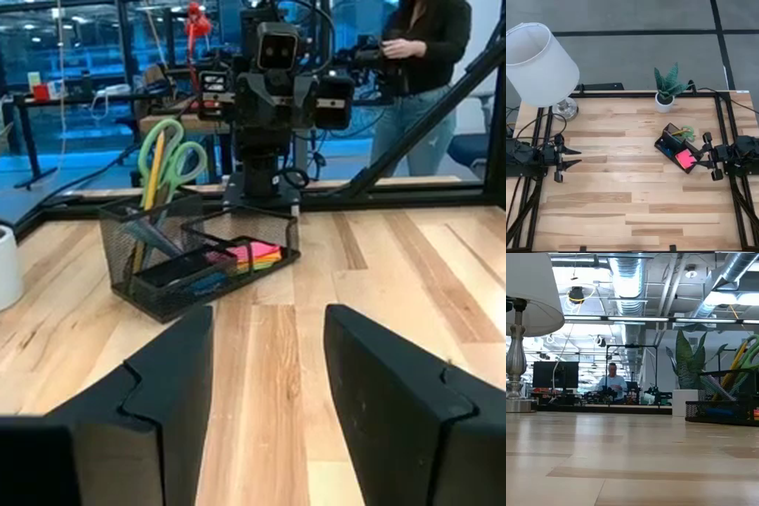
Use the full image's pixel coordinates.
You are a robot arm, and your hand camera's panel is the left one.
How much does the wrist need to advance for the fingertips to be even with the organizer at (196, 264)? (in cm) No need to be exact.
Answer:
39
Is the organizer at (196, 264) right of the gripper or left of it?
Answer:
left
